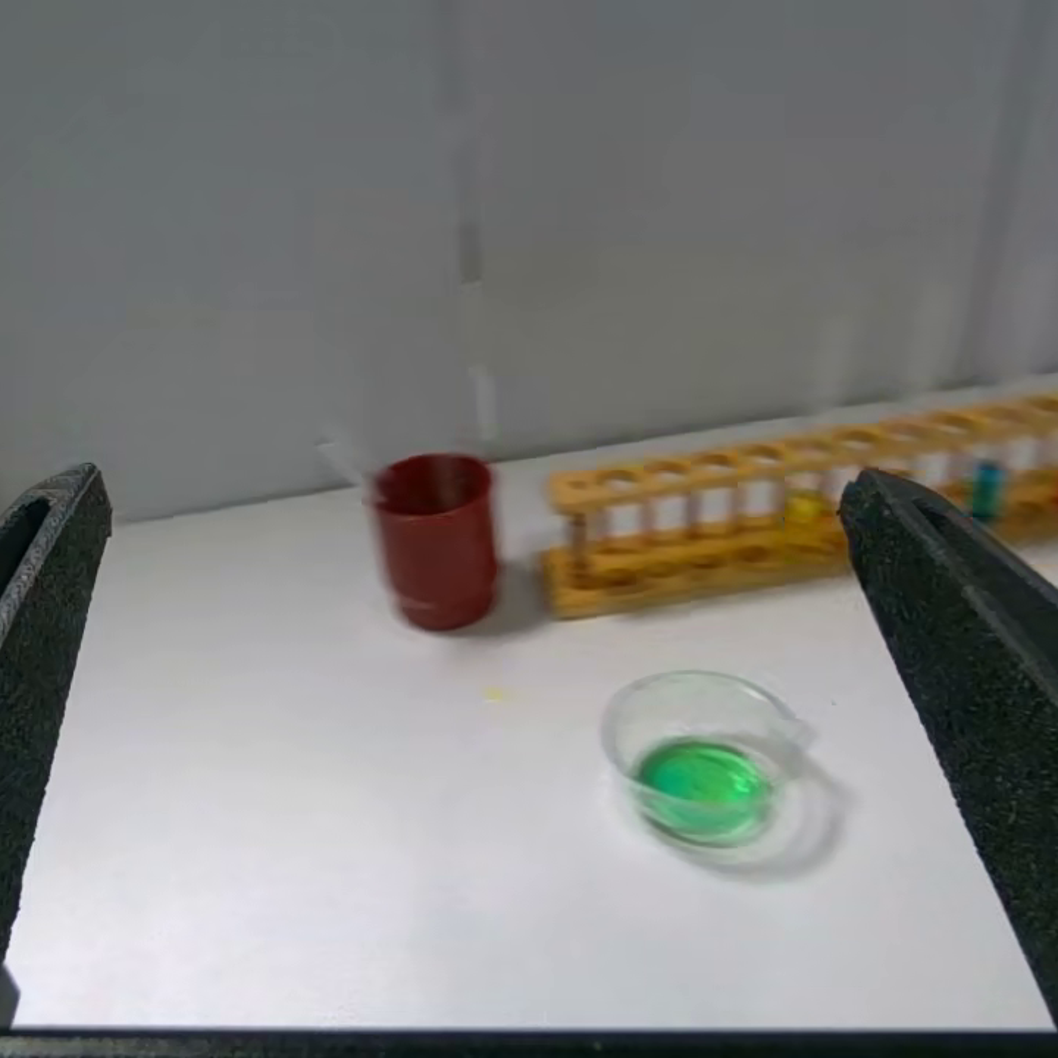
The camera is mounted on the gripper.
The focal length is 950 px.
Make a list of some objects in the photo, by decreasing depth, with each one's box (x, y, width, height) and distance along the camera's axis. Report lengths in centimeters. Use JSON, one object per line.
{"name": "white stirring rod", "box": [317, 425, 56, 67], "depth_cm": 77.3}
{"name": "red cup", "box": [370, 454, 128, 176], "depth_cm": 62.7}
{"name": "test tube", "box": [970, 456, 32, 67], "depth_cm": 58.2}
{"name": "clear glass bowl", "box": [602, 670, 209, 178], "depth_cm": 46.9}

